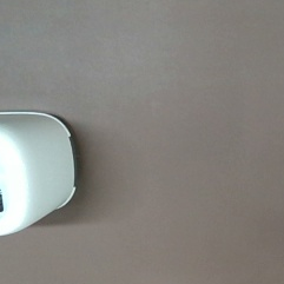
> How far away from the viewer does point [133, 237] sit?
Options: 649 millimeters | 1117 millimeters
649 millimeters
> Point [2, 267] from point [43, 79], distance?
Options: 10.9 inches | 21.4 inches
10.9 inches
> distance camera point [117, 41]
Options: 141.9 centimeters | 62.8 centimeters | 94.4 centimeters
62.8 centimeters
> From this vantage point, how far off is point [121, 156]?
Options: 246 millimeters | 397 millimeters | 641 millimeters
641 millimeters
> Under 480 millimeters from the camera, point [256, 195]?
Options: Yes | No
No
